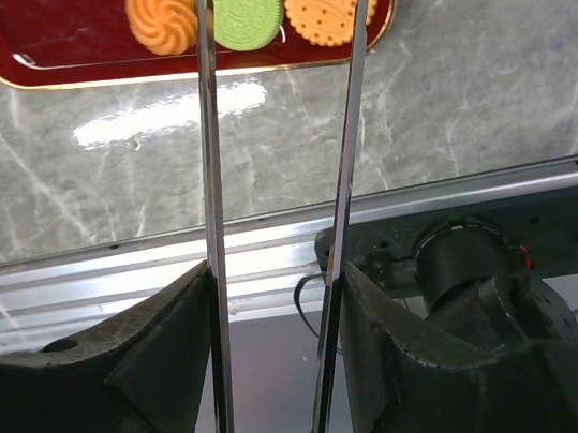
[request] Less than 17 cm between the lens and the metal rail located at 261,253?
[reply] no
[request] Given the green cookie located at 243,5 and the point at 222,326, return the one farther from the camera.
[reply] the green cookie located at 243,5
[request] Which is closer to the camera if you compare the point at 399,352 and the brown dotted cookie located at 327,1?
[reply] the point at 399,352
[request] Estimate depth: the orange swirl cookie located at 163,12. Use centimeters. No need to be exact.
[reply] 23 cm
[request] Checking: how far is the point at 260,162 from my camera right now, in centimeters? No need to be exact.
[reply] 29 cm
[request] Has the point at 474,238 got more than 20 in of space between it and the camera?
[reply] no
